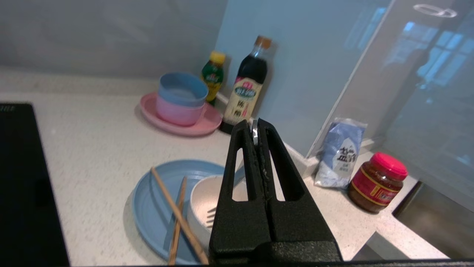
The salt bag has a width of 7.5 centimeters.
Comparing the pale blue plate @ column 153, row 218 and the salt bag, the more distant object is the salt bag.
At full length, the salt bag measures close to 16.0 centimeters.
